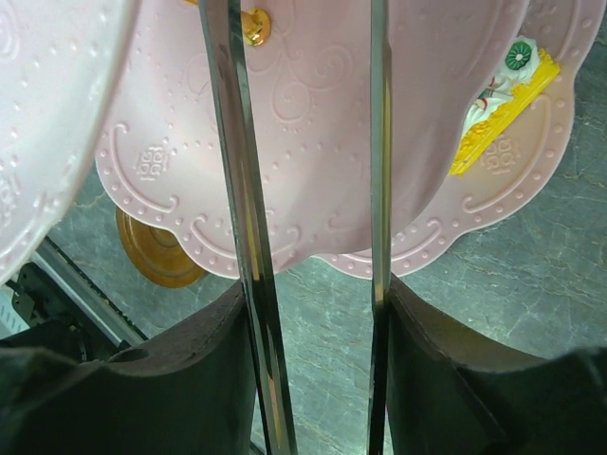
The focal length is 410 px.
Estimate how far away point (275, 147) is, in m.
0.171
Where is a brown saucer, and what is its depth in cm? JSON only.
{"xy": [156, 255], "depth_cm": 35.1}
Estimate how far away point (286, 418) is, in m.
0.114
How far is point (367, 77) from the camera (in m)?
0.147
